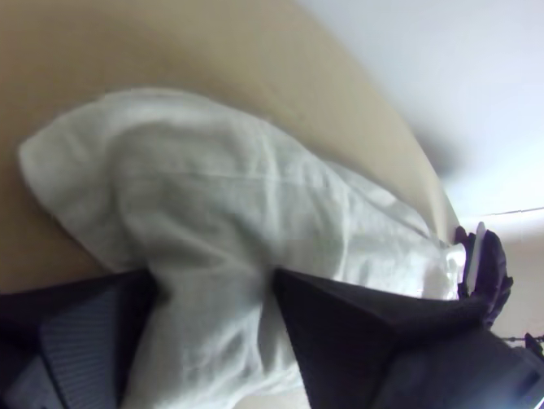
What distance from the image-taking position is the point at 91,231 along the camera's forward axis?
0.089 m

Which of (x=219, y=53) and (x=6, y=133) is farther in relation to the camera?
(x=219, y=53)

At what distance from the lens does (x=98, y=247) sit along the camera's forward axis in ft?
0.299

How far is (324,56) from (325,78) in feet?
0.100

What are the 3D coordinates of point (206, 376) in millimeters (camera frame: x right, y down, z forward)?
(-23, 69, 96)

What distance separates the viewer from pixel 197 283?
0.343ft

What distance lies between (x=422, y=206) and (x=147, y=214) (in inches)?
16.79

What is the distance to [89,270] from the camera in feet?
0.295

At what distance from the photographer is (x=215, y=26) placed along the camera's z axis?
0.500 ft

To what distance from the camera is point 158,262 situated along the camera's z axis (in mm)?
99

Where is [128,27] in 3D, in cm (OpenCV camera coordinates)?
(-7.0, -9.4, 11.1)

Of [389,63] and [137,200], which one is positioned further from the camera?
[389,63]

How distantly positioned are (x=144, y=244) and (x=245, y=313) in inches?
2.04

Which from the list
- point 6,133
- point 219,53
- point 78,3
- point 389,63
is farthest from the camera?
point 389,63

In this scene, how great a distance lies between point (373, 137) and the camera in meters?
0.289

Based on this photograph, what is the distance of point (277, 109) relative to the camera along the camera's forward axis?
0.181 meters

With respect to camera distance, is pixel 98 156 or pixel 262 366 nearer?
pixel 98 156

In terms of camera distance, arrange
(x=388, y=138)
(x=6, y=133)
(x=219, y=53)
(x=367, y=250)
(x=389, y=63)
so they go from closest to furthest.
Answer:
(x=6, y=133), (x=219, y=53), (x=367, y=250), (x=388, y=138), (x=389, y=63)

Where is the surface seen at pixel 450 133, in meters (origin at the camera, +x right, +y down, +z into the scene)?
(0.439, -0.164, 0.559)

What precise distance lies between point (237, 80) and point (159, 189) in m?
0.095

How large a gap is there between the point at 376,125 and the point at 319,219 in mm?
204

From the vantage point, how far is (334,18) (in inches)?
13.64
